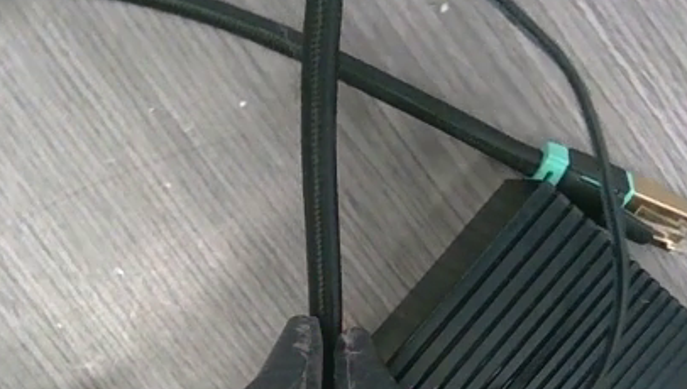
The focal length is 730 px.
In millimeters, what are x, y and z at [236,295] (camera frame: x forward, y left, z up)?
(173, 26, -24)

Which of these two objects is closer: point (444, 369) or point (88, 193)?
point (444, 369)

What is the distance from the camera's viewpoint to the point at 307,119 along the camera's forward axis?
0.439ft

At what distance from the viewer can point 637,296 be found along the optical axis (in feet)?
0.518

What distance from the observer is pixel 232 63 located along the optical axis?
0.571 ft

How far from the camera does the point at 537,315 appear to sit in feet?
0.503

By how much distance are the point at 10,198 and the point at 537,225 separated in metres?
0.119

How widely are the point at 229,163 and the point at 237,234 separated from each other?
1.7 cm

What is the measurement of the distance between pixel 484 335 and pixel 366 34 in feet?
0.247

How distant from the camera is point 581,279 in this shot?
15.5 centimetres

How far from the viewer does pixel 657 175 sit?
0.180 metres

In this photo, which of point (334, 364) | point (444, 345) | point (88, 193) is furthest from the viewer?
point (88, 193)

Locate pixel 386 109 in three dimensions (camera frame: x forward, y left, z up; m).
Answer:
(0.176, -0.010, 0.020)

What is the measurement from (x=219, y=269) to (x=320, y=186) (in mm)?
49

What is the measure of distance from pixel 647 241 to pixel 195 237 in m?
0.109

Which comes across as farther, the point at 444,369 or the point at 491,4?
the point at 491,4

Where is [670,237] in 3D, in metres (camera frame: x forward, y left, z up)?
(0.179, -0.080, -0.011)

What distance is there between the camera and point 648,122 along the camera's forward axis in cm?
18.0

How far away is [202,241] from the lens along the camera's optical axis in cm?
17.3

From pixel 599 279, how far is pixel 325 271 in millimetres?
62

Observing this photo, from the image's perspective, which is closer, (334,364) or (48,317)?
(334,364)

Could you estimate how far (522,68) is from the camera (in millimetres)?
178

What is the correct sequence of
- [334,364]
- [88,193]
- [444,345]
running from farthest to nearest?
[88,193], [444,345], [334,364]
